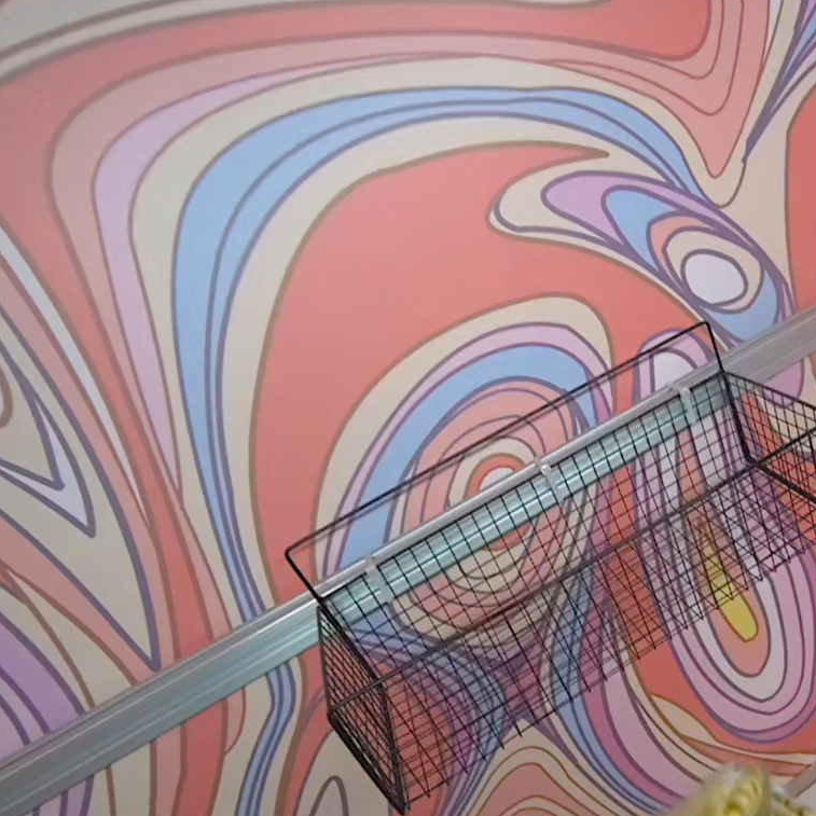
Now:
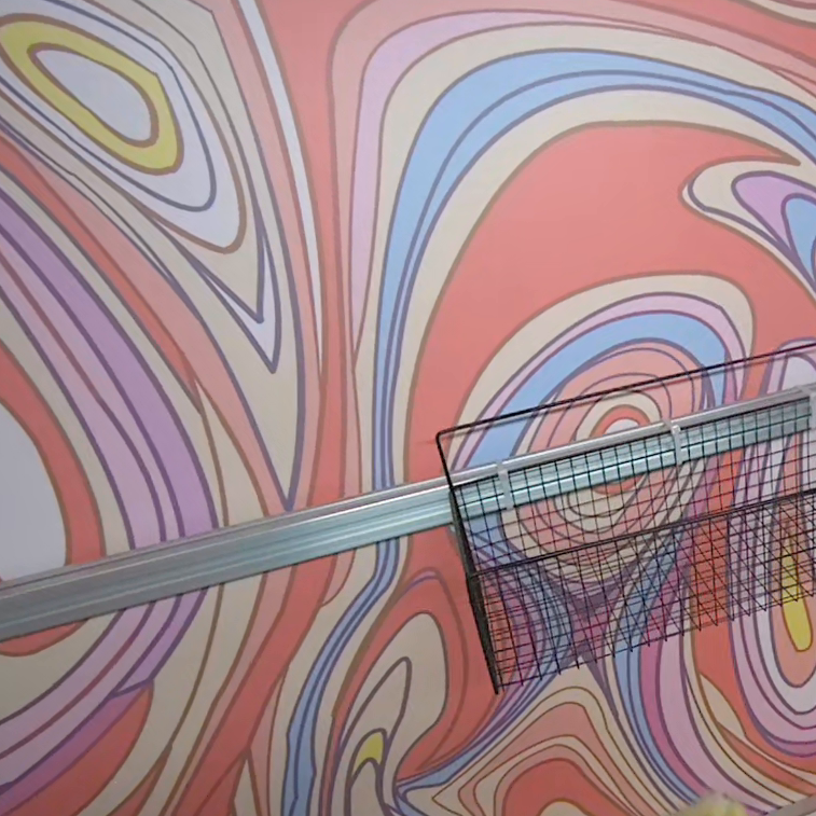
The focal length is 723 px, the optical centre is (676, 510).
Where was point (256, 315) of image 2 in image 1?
[53, 483]
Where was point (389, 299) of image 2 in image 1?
[199, 422]
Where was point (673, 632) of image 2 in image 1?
[611, 669]
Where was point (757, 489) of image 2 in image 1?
[657, 499]
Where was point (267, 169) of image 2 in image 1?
[16, 326]
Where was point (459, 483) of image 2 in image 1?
[328, 592]
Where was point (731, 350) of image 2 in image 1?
[591, 367]
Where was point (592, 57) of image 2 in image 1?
[347, 106]
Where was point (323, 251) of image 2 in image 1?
[109, 394]
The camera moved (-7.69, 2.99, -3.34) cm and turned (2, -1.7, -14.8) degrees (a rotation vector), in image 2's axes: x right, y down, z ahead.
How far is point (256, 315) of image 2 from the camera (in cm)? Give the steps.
Match in image 1: (53, 483)
Lens distortion: small, but non-square pixels can throw off triangulation
Depth ≈ 52.6 cm
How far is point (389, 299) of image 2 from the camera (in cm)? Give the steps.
Match in image 1: (199, 422)
Lens distortion: small, but non-square pixels can throw off triangulation
Depth ≈ 55.1 cm
